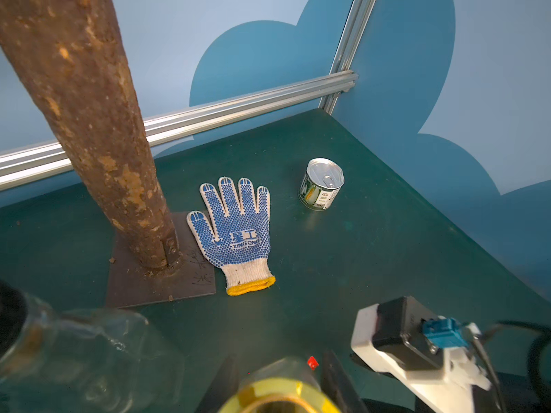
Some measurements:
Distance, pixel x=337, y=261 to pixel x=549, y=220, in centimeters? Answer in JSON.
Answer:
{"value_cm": 40.6}
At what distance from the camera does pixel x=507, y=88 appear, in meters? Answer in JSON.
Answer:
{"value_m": 0.413}
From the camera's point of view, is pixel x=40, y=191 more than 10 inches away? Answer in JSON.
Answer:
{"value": true}
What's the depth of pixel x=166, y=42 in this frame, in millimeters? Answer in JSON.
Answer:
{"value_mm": 359}
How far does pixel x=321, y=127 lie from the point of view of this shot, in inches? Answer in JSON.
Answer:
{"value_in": 24.1}
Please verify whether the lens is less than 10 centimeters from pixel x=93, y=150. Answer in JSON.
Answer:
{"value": false}
